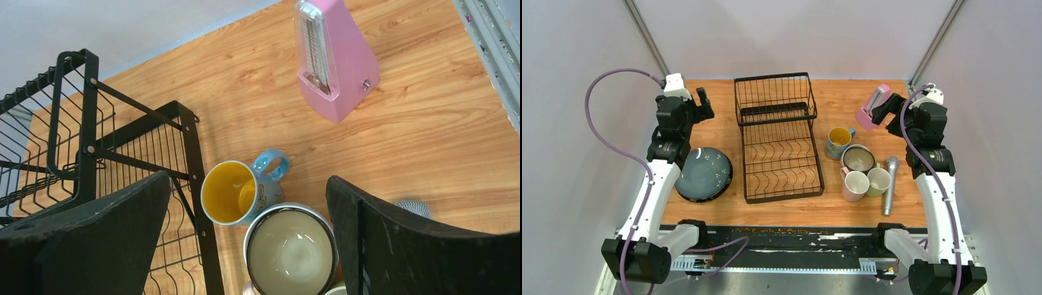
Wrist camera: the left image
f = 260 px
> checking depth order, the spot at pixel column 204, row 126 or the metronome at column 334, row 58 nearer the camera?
The metronome at column 334, row 58
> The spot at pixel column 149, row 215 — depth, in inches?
4.7 in
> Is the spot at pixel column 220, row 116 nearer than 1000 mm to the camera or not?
Yes
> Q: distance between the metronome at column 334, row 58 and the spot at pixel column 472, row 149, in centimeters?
22.4 cm
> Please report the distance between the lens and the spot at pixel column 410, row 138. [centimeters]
38.3 cm
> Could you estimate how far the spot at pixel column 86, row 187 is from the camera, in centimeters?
27.3 cm
